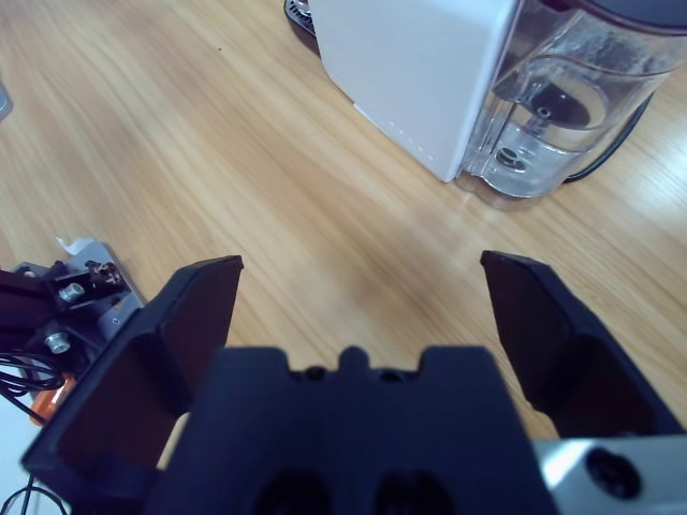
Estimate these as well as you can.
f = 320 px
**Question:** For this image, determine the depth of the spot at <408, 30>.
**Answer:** Roughly 0.184 m.

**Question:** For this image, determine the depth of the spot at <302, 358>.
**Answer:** Roughly 0.260 m.

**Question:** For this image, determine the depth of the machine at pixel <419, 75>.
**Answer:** Roughly 0.205 m.

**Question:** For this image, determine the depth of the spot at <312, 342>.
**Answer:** Roughly 0.262 m.

